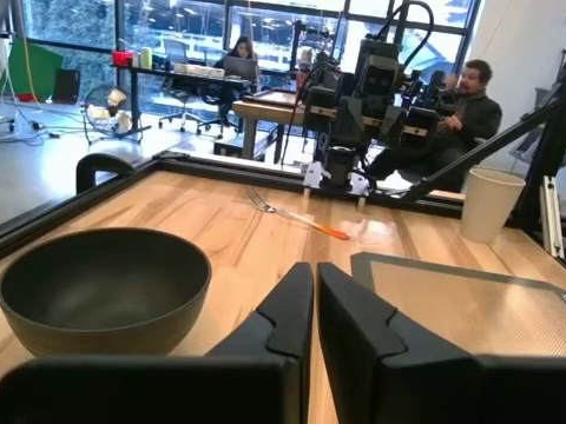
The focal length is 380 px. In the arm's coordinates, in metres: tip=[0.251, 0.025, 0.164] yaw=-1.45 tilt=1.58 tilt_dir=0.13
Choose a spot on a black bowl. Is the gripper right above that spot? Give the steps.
Black bowl: pixel (104, 289)
Going straight down, the gripper lands: below the image
Error right in the image ~ -0.166 m
Error up in the image ~ 0.217 m
Image right, in the arm's axes = (cos(yaw), sin(yaw)) = (cos(-1.45), sin(-1.45)) = (0.121, -0.993)
Image up, in the arm's axes = (-sin(yaw), cos(yaw)) = (0.993, 0.121)
Move = error right * image right + error up * image up = -0.166 * (0.121, -0.993) + 0.217 * (0.993, 0.121) = (0.195, 0.191) m
New position = tip + move = (0.251, 0.025) + (0.195, 0.191) = (0.446, 0.216) m
Distance to move = sqrt(0.195**2 + 0.191**2) = 0.273 m
Lined up (within 0.02 m)? 0.273 >= 0.02, so no
